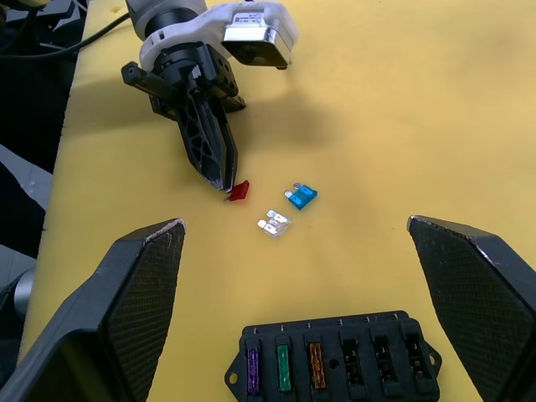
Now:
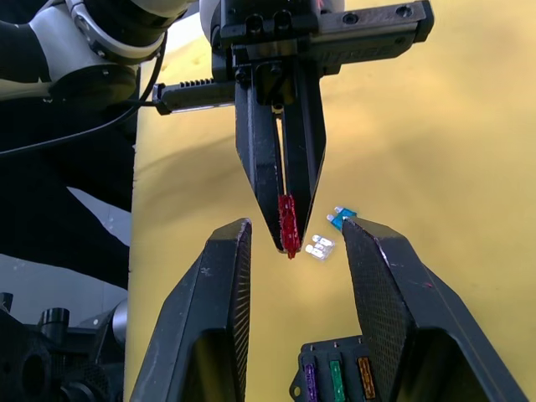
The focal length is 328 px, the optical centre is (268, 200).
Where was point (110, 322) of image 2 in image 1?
[12, 292]
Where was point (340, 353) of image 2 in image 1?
[289, 337]
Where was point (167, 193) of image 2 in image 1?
[103, 146]
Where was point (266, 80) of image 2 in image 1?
moved
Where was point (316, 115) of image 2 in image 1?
moved
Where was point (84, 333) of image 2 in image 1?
out of view
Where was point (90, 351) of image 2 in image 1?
out of view
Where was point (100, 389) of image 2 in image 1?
out of view
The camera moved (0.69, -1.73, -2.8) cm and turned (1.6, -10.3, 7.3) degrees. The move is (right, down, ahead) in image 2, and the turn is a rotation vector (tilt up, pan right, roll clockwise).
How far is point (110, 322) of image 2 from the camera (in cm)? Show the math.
In image 1: (12, 292)
Lens distortion: small
With the camera's turn undone = (12, 292) rotated by (-1.6, 10.3, -7.3) degrees = (106, 317)
Disparity in y = 317 - 322 = -5 px, too small to triangulate
Depth by eye: about 40.7 cm
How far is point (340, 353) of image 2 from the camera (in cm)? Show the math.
In image 1: (289, 337)
Lens distortion: small
With the camera's turn undone = (289, 337) rotated by (-1.6, 10.3, -7.3) degrees = (369, 345)
Disparity in x = 369 - 340 = 29 px
Pixels from centre = 369 - 268 = 101 px
Depth = (focal length * move right - pixels from centre * move ahead) / disparity = (328 * 0.69 - 101 * (-2.8)) / 29 = (226.32 - (-282.8)) / 29 = 509.12 / 29 = 17.6 cm
